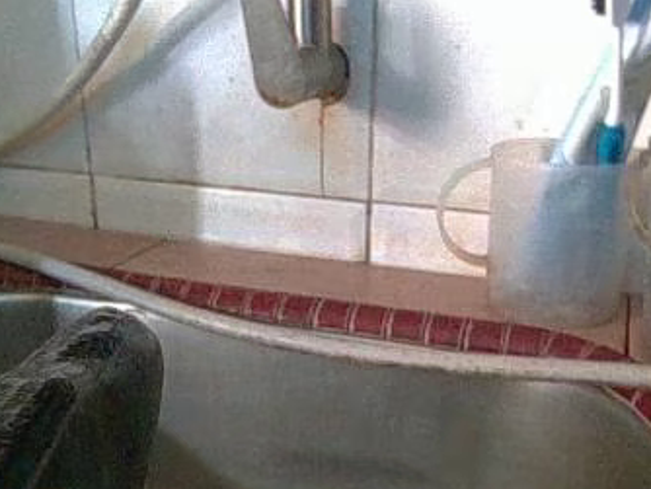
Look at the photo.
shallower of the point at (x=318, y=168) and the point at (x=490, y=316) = The point at (x=490, y=316)
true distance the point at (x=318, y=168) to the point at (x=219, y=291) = 9.4 centimetres
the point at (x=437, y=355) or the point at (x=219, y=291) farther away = The point at (x=219, y=291)
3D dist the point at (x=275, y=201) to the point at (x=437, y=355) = 16.7 centimetres
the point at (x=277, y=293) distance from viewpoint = 41.5 centimetres
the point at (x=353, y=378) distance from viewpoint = 38.5 centimetres
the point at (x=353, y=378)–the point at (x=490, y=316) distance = 7.4 centimetres
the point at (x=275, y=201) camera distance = 47.3 centimetres
